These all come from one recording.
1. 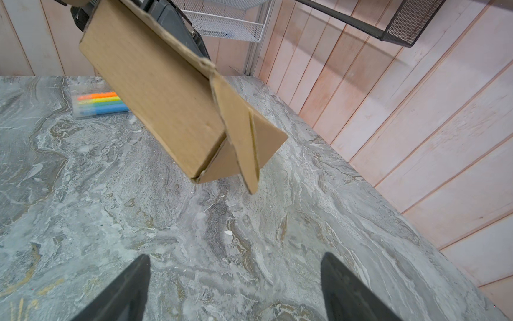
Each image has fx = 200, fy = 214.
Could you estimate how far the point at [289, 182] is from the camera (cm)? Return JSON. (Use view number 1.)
{"result_cm": 42.3}

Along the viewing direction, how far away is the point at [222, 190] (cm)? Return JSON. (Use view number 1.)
{"result_cm": 35.4}

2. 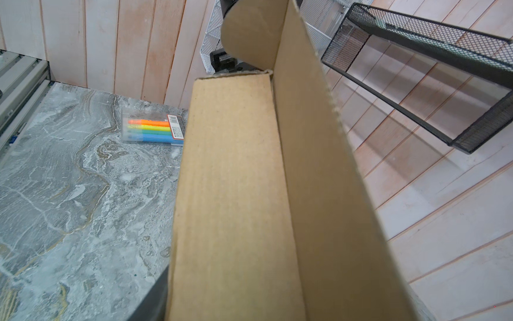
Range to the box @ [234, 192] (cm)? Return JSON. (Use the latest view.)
{"result_cm": 8.3}

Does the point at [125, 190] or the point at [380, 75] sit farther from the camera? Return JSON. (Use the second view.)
{"result": "point at [380, 75]"}

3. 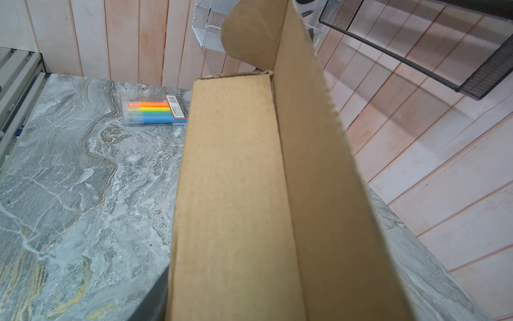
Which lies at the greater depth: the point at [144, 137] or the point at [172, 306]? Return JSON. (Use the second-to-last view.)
{"result": "point at [144, 137]"}

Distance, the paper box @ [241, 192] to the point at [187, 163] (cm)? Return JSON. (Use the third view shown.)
{"result_cm": 2.9}

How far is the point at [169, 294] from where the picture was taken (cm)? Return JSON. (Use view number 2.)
{"result_cm": 6.6}

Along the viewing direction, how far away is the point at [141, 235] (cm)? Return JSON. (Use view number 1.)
{"result_cm": 26.2}

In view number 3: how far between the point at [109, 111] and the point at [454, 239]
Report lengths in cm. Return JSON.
{"result_cm": 73.3}

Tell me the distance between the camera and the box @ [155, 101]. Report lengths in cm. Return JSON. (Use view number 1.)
{"result_cm": 11.9}

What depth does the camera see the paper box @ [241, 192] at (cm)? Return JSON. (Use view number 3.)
{"result_cm": 8.2}

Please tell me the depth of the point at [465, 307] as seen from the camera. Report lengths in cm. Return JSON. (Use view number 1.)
{"result_cm": 36.5}

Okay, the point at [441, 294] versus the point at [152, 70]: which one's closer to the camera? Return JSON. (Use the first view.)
{"result": "point at [152, 70]"}

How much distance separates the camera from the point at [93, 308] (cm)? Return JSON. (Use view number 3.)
{"result_cm": 18.7}

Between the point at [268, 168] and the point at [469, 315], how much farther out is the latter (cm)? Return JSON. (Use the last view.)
{"result_cm": 30.6}

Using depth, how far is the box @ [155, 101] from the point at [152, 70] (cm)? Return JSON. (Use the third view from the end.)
{"result_cm": 1.9}

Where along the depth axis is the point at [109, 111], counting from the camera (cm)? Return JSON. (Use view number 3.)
{"result_cm": 37.0}

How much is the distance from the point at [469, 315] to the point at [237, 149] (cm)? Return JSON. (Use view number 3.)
{"result_cm": 53.5}

